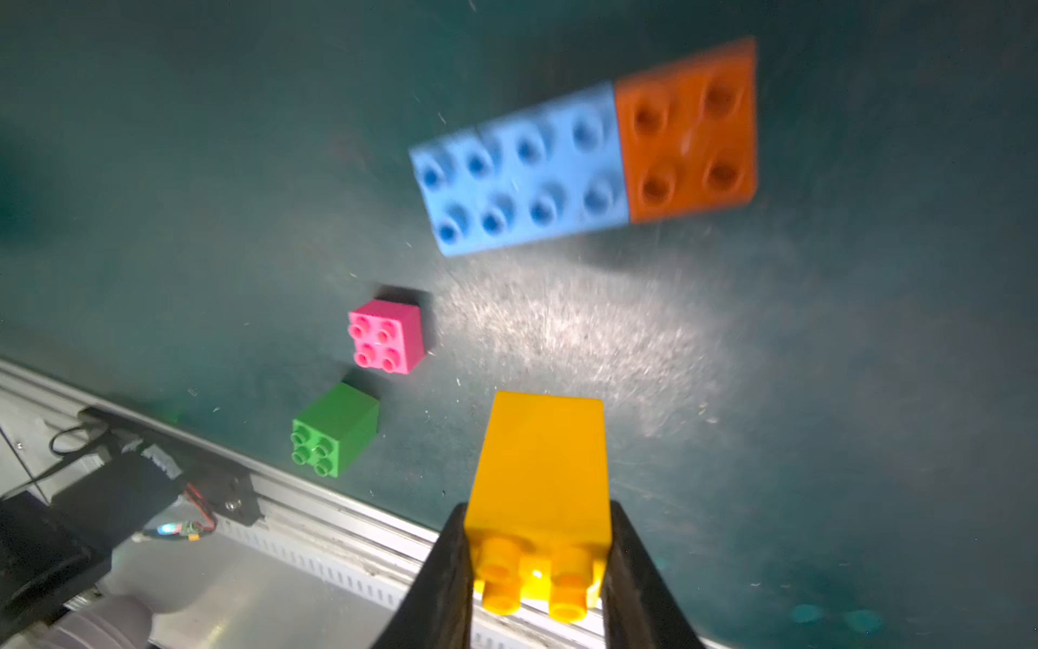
- With x increasing toward the image's left edge, which of the blue brick @ (520, 179) or the orange square brick @ (686, 106) has the larger x?
A: the blue brick
B: the orange square brick
- A
- After the wrist spins the camera half a turn around its viewing axis, where would the orange square brick @ (686, 106) be relative to the blue brick @ (520, 179): left or right?
A: right
B: left
- B
- If the picture were flipped upside down, would the pink brick @ (384, 323) be above the orange square brick @ (686, 106)?
A: yes
B: no
- A
- Compared with the orange square brick @ (686, 106), does the pink brick @ (384, 323) need the focus ring turned more toward minimum focus?
A: no
B: yes
- A
